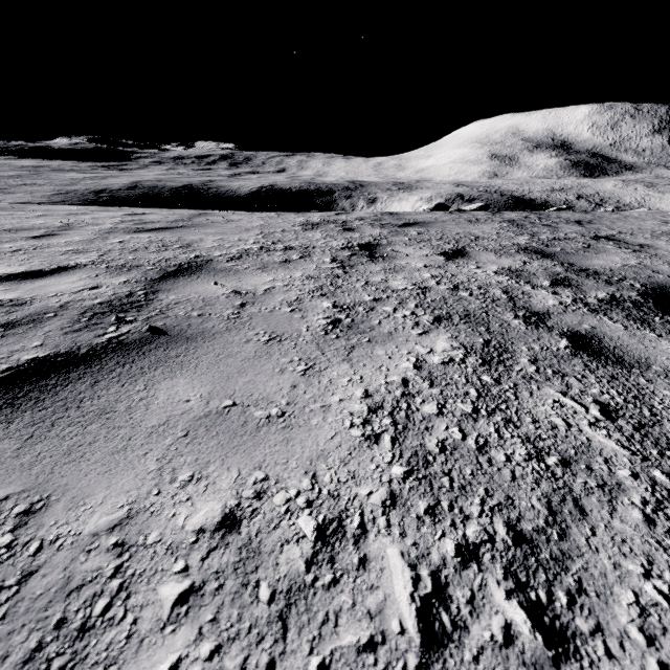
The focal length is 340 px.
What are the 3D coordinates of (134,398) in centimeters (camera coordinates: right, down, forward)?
(-81, 26, 136)

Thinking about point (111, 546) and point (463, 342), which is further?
point (463, 342)

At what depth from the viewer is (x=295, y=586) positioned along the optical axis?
0.77 meters

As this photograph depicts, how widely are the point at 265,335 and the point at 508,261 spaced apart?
10.00 ft

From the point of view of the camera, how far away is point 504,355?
5.80 feet

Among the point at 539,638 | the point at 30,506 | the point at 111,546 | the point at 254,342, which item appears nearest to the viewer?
the point at 539,638

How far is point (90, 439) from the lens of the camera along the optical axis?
1151 millimetres

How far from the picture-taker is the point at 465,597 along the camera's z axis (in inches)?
29.8

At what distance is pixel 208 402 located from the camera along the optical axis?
1.35m

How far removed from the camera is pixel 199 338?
6.03ft

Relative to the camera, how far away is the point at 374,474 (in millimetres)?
1053

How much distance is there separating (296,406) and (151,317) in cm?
129

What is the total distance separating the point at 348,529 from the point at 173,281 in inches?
98.0

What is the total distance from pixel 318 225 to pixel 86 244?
3276mm

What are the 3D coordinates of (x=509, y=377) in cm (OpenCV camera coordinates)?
(82, 20, 158)

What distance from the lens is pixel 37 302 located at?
226 cm

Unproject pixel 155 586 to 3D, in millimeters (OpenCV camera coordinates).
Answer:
(-406, 570, 758)

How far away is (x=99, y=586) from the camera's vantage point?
2.48ft

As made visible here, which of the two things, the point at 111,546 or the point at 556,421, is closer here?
the point at 111,546

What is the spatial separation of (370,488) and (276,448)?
338 millimetres

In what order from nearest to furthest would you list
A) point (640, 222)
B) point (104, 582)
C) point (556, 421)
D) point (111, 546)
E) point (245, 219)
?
point (104, 582)
point (111, 546)
point (556, 421)
point (245, 219)
point (640, 222)

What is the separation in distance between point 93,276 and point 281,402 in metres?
2.41

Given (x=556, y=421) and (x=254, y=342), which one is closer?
(x=556, y=421)
